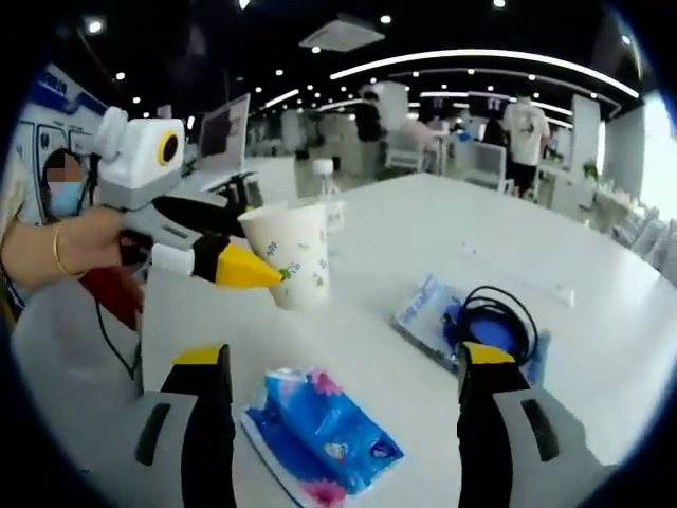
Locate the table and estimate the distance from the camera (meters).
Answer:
(423,228), 0.501 meters

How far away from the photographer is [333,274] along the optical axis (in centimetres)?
37.2

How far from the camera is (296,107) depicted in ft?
12.677

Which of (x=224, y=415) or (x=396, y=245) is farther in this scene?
(x=396, y=245)

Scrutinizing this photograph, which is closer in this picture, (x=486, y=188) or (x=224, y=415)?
(x=224, y=415)

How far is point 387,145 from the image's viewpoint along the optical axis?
2876 millimetres

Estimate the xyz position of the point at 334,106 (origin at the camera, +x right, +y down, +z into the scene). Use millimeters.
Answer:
(-155, -2763, 3671)

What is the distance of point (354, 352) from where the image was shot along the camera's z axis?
0.781 ft

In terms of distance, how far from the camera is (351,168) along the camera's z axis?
12.707 feet

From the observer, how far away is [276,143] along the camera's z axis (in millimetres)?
4142

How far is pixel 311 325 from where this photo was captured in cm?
27.8

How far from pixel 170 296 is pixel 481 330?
510 mm

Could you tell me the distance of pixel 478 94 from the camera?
197.6cm

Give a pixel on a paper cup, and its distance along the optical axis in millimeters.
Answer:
(294,254), 158 millimeters

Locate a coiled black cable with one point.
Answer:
(492,318)

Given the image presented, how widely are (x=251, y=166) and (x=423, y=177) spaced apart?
156.0 centimetres

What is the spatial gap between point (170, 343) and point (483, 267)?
53.4 centimetres

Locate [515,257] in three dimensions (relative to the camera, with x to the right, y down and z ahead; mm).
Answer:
(357, 15, 363)

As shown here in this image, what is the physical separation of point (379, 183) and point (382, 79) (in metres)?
3.619

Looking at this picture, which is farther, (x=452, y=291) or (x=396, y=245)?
(x=396, y=245)
